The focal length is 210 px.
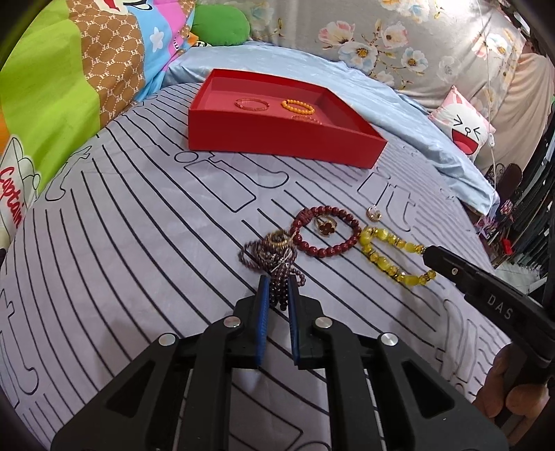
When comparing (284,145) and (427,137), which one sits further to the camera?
(427,137)

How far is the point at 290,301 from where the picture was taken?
9.4cm

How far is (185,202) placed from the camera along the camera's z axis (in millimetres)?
165

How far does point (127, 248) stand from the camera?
0.128m

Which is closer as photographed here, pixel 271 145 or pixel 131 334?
pixel 131 334

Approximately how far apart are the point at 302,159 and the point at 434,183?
0.969 ft

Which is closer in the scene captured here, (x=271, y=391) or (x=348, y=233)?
(x=271, y=391)

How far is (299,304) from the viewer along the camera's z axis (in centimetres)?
8.7

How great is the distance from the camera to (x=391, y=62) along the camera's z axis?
82.4 cm

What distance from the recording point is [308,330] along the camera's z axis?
0.234 feet

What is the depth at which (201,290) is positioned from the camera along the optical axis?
0.417ft

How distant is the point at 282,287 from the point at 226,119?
0.541 feet

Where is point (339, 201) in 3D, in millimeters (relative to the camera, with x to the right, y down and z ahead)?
(64, -25, 213)

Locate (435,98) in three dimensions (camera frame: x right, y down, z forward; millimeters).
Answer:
(986, -789, 872)

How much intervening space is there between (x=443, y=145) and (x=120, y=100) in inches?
34.61

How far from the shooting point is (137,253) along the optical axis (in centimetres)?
12.9

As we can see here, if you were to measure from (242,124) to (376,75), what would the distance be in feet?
4.086

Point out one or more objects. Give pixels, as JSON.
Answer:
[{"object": "dark purple bead strand", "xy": [274, 264]}]
